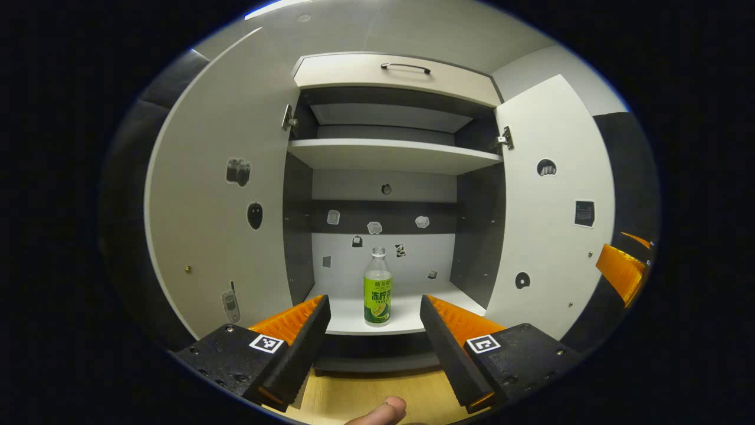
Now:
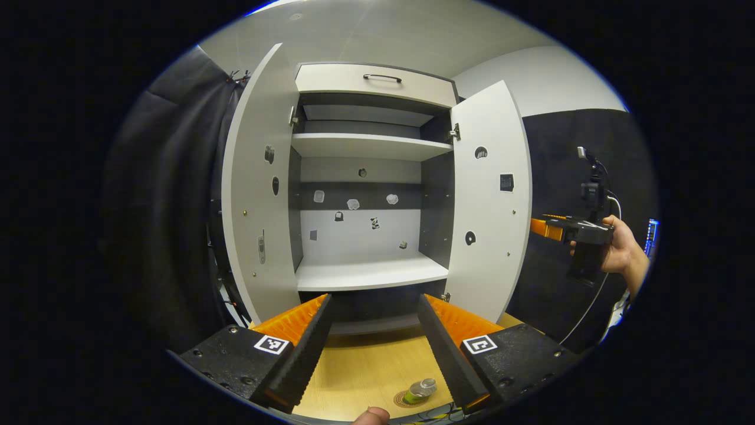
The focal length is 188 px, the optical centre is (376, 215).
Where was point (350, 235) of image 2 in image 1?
[370, 263]
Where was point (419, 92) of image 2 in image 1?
[454, 86]
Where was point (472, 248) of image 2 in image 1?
[523, 293]
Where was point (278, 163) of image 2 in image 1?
[260, 183]
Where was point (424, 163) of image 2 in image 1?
[462, 178]
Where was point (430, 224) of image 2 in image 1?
[467, 251]
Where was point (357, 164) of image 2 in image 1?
[380, 179]
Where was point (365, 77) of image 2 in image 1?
[384, 66]
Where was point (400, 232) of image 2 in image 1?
[429, 261]
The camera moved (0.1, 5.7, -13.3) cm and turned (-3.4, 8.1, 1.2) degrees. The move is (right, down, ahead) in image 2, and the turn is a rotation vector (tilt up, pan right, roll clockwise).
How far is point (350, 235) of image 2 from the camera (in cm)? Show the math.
In image 1: (370, 263)
Lens distortion: too large to triangulate
Depth by eye ≈ 74.2 cm
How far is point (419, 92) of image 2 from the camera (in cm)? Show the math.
In image 1: (454, 86)
Lens distortion: too large to triangulate
Depth by eye ≈ 44.7 cm
